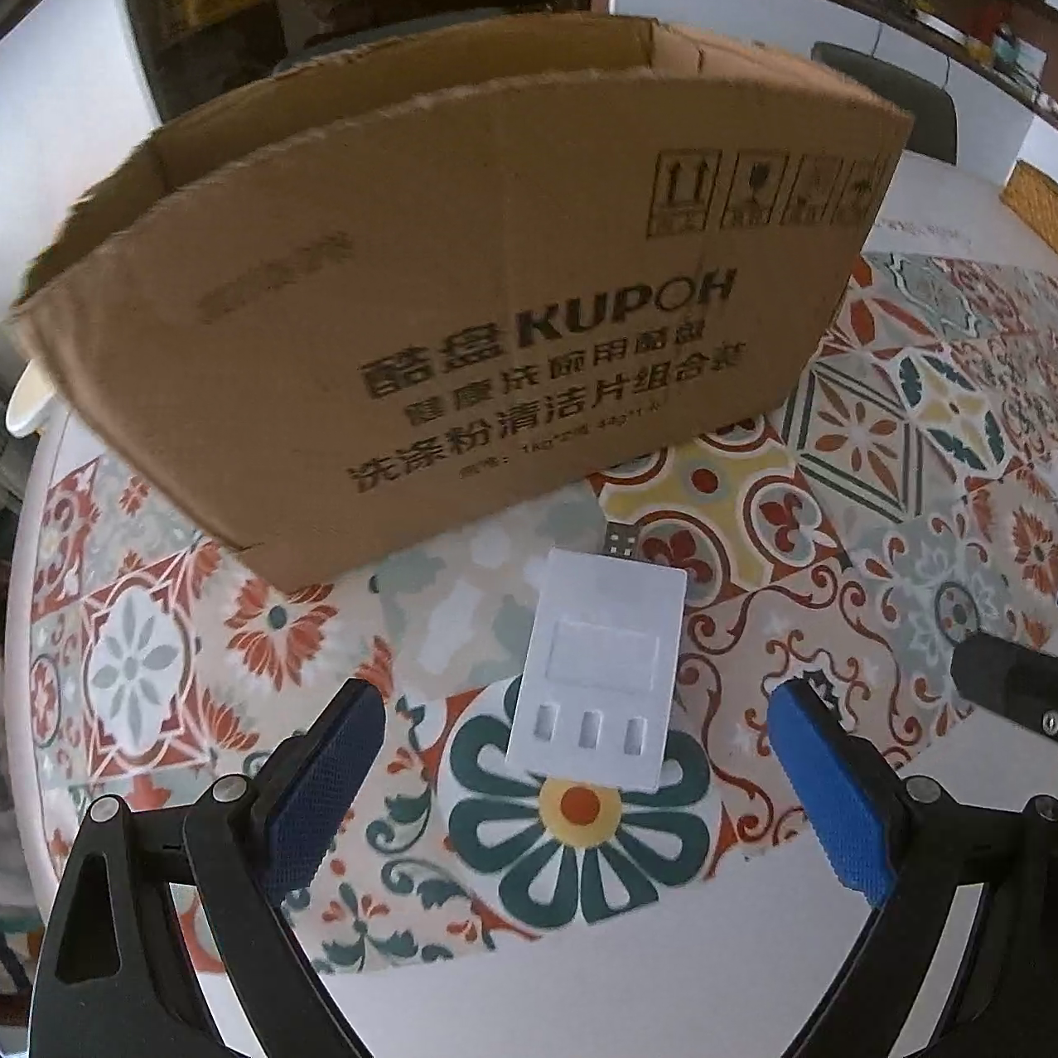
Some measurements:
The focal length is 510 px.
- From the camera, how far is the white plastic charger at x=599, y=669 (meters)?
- Roughly 0.156 meters.
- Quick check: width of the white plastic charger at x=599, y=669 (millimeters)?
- Roughly 48 millimeters.
